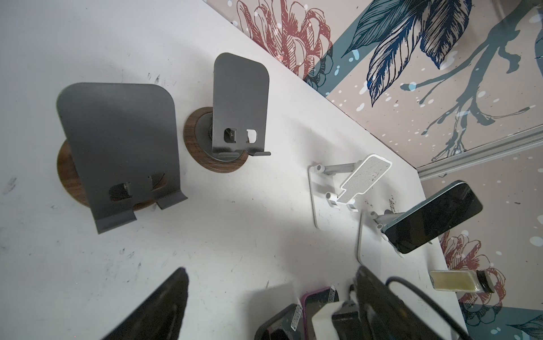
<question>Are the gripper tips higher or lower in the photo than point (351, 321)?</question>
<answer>higher</answer>
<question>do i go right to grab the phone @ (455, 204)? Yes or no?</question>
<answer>yes</answer>
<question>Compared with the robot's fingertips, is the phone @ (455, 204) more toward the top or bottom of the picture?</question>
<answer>top</answer>
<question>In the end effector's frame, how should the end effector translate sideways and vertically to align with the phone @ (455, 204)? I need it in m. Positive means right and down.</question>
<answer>0.303, 0.105</answer>
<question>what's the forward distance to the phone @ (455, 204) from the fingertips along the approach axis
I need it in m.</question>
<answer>0.188</answer>
